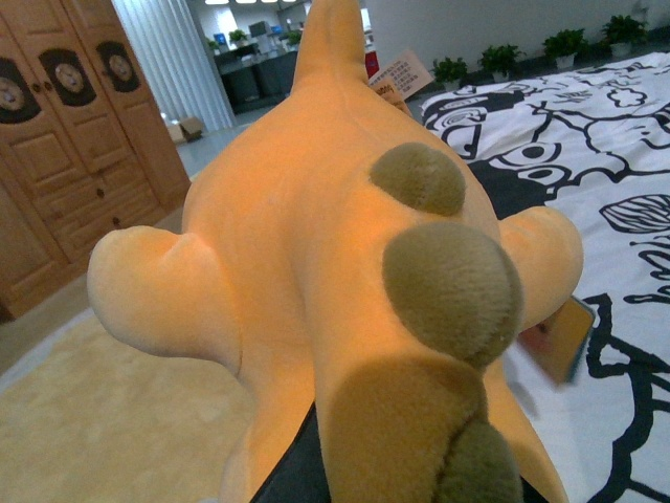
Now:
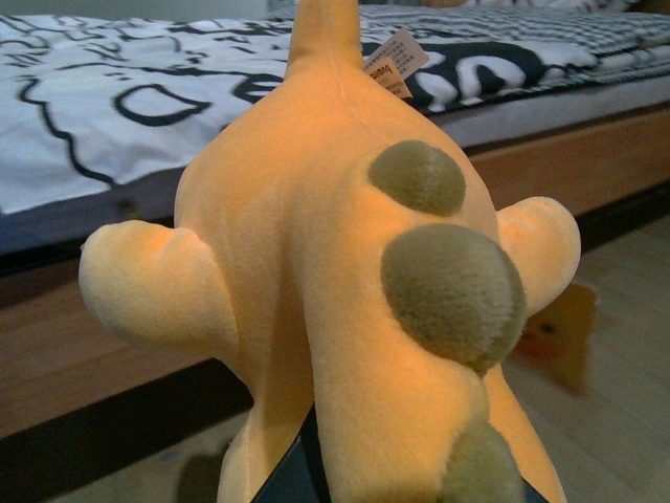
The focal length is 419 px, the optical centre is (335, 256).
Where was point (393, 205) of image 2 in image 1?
moved
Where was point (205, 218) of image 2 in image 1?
moved
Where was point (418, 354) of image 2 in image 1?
moved
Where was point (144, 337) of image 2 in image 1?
on the gripper
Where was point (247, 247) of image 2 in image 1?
moved
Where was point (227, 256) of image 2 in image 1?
moved
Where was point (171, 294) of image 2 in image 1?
moved
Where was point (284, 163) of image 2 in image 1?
moved
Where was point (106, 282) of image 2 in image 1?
moved
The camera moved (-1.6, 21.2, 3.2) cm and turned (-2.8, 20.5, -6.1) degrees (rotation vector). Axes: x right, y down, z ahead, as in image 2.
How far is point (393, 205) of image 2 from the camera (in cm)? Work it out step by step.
In image 1: it moved, so can't triangulate
Depth by eye ~ 6.6 cm
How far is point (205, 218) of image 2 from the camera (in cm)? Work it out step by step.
In image 1: it moved, so can't triangulate
Depth by eye ~ 12.4 cm
